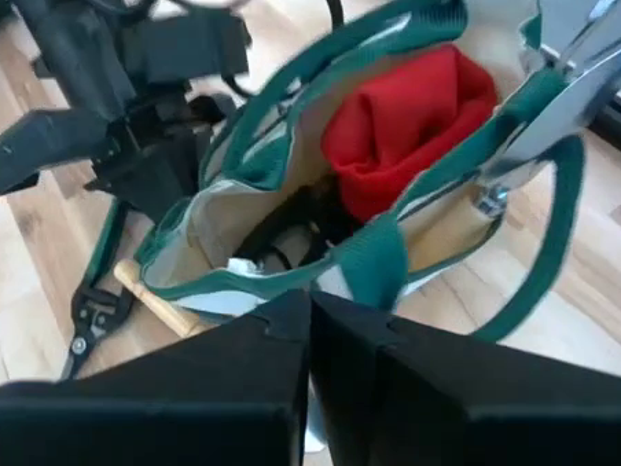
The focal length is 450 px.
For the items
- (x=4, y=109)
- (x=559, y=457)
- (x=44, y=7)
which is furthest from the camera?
(x=4, y=109)

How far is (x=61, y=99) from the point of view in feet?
1.328

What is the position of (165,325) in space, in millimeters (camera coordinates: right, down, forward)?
(-100, 63, 299)

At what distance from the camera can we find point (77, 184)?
35.8cm

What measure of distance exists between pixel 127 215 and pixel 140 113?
4.81 inches

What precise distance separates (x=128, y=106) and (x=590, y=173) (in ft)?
1.035

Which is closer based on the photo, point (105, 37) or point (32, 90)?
point (105, 37)

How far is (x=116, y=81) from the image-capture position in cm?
23.0

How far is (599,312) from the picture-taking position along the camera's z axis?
0.959ft

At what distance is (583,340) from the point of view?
285mm

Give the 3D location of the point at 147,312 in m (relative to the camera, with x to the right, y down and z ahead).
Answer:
(-0.115, 0.056, 0.303)

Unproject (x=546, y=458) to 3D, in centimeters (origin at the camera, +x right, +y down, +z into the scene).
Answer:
(2.0, 1.9, 3.9)

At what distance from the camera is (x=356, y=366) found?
6.8 centimetres

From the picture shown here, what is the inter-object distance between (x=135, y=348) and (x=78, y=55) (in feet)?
0.610

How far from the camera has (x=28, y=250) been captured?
1.086ft

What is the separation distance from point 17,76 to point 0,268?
0.221 meters

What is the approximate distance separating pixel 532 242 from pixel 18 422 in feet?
1.085

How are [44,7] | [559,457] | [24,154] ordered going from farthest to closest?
1. [44,7]
2. [24,154]
3. [559,457]

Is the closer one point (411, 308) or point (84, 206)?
point (411, 308)

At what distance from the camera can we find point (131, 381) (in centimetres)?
4.0

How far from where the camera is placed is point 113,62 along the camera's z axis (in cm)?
22.9

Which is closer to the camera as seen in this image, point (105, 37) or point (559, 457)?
point (559, 457)

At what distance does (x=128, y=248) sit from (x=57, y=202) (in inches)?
3.34
